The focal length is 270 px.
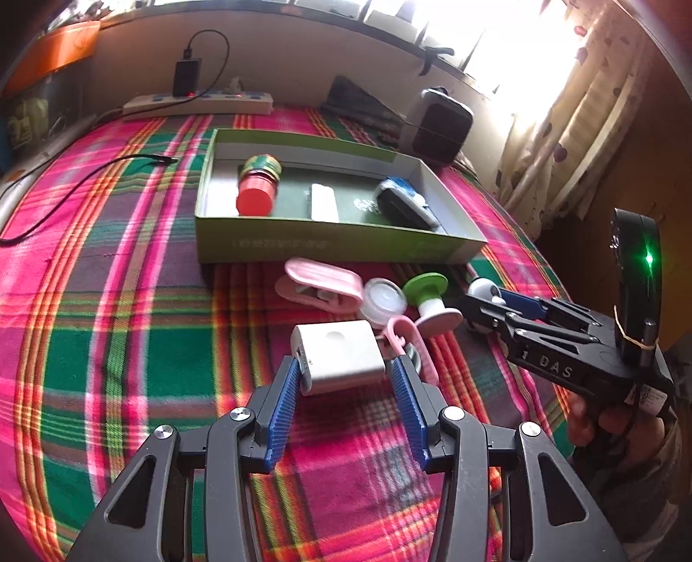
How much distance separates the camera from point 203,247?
135 mm

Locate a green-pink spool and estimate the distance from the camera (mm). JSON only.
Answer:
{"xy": [430, 302], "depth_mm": 163}

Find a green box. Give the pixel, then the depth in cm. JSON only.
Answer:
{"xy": [337, 246], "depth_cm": 17.1}

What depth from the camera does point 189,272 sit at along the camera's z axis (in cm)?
14.1

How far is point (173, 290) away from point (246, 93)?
15.81 inches

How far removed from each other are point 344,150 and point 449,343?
218 millimetres

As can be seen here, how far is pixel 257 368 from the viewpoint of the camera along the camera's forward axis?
0.406ft

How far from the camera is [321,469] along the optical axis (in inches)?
4.08

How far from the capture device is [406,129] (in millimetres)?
369

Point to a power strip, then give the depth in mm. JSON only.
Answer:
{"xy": [199, 103], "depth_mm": 283}

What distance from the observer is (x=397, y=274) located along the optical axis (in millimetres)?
201

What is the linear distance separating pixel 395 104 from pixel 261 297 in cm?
55.5

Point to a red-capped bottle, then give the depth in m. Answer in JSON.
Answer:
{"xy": [257, 185], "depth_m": 0.161}

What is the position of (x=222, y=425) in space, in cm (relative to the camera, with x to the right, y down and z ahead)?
(-3.8, 4.0, 6.9)

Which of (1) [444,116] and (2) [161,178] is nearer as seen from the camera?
(2) [161,178]

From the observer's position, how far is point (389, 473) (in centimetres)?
11.1

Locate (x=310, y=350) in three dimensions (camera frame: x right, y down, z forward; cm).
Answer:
(-1.5, 2.5, 11.4)

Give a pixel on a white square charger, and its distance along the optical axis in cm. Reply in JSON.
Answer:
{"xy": [337, 357], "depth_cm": 11.6}

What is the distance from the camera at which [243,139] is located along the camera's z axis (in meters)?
0.212

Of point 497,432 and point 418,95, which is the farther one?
point 418,95

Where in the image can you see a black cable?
(75, 189)

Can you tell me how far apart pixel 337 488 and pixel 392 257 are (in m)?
0.160

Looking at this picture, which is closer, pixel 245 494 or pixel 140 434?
pixel 245 494
